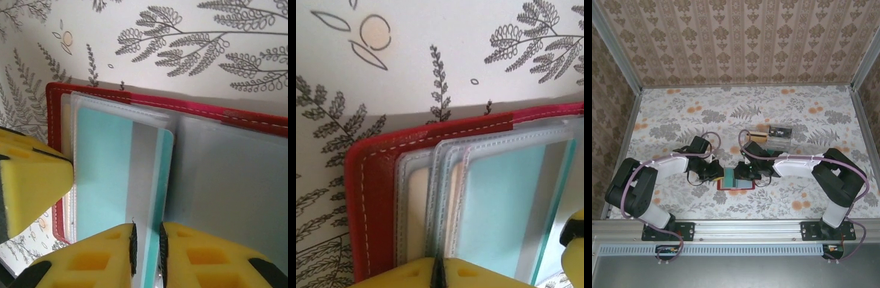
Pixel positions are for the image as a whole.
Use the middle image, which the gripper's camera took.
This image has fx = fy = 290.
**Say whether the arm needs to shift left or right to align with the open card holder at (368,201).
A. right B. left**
B

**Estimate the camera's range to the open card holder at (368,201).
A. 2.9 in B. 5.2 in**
A

